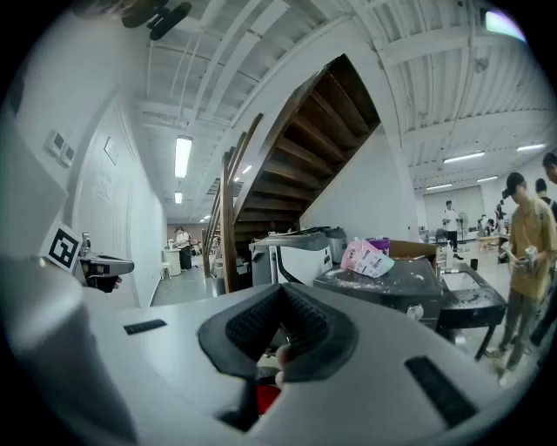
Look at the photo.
Under 2 m from the camera, point (224, 111)? Answer yes or no.
Yes.
How much farther away does point (280, 166) sit than point (318, 112) in m? Number only.
0.39
Please verify whether the lens is less than 4 m from point (246, 152). Answer yes or no.
Yes.
Distance of point (241, 131) from the lens in m? Number only.
1.40
What's the camera depth reading for point (182, 123) in m? Number only.
1.11
How far away from the viewer does point (386, 118) sit in m? Number only.
1.10
Please determine how far apart point (241, 131) and point (280, 166) are. [m] Number only.
0.68
